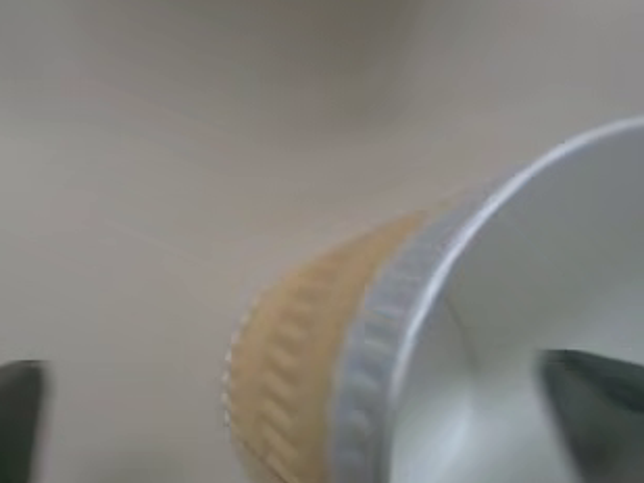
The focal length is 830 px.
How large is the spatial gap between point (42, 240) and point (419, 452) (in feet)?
0.276

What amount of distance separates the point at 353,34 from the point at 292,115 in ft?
0.072

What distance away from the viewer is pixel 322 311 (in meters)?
0.111

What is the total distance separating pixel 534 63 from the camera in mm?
193

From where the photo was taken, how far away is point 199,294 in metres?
0.157

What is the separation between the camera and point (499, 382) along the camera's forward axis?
16.5cm

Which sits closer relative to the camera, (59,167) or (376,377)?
(376,377)

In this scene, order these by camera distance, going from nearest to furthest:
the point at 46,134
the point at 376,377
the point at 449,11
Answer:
the point at 376,377, the point at 46,134, the point at 449,11

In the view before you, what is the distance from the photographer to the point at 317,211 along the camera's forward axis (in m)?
0.168

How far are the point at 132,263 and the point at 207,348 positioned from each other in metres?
0.022

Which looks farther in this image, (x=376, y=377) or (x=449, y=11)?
(x=449, y=11)

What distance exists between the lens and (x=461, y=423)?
0.167 m

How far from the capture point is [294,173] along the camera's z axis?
0.167m

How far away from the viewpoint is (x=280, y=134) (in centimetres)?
16.6

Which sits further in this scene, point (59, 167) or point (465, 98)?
point (465, 98)

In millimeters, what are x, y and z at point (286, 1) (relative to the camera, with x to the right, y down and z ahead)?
(-7, -48, 168)

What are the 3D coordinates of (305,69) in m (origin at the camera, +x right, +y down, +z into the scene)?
(-0.004, -0.034, 0.169)

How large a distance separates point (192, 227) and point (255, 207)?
0.013 metres

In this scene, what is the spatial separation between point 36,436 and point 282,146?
0.090 meters

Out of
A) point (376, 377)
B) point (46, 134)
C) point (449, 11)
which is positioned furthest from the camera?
point (449, 11)

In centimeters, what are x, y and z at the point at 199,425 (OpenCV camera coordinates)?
(-2.3, 3.5, 15.3)

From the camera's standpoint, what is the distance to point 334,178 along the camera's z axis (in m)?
0.170
